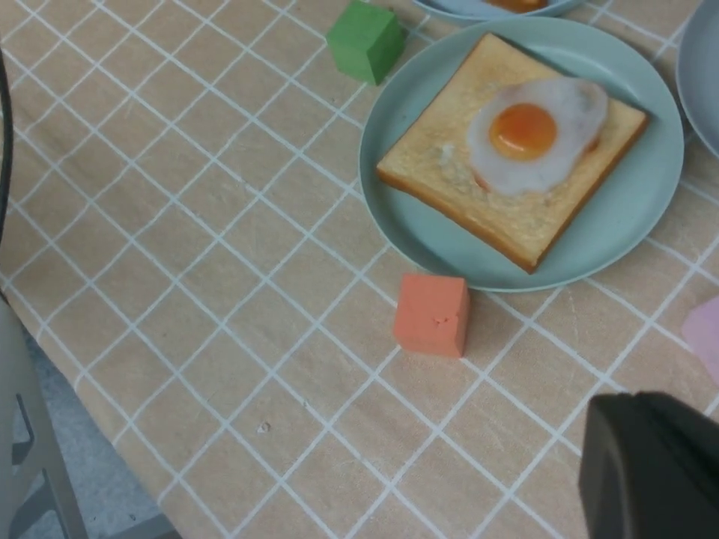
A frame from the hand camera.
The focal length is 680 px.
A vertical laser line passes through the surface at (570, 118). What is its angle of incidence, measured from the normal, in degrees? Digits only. 6
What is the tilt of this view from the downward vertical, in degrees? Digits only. 27
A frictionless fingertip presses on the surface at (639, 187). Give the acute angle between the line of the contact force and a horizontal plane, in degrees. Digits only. 74
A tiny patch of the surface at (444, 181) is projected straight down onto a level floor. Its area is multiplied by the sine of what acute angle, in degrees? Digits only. 88
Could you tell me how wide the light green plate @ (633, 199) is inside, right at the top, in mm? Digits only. 177
